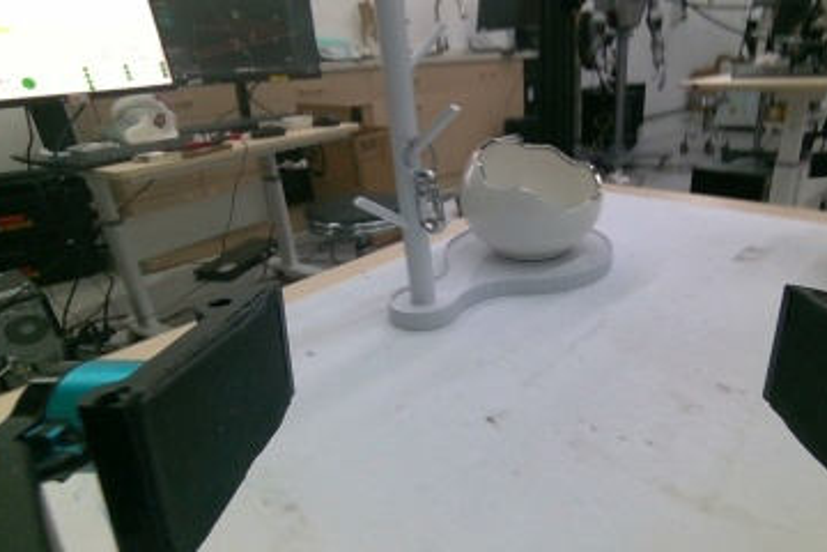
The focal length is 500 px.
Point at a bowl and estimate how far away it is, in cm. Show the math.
Position in the image: (547, 212)
Edges: (462, 188), (597, 215)
Apparent size = sqrt((597 - 462)**2 + (215 - 188)**2) = 138 px
Physical size ~ 12.5 cm
Distance from the camera = focal length * physical size / apparent size = 500 * 12.5 / 138 = 45.3 cm
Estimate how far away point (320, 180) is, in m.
2.45
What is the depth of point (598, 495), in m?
0.24
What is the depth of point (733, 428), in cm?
27.6
